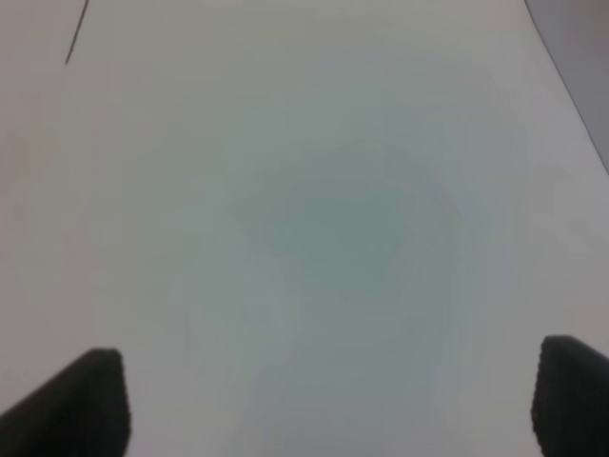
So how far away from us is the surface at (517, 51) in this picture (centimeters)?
60.9 cm
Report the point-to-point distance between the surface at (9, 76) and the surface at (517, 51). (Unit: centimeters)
49.6 cm
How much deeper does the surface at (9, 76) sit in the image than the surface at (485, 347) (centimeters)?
13.4 cm
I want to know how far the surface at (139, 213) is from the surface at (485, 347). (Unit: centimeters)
26.9 cm
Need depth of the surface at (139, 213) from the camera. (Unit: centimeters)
44.3 cm
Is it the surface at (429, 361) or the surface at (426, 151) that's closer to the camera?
The surface at (429, 361)
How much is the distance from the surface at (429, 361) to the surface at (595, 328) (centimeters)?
12.3 cm
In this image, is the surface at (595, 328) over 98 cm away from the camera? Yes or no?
No
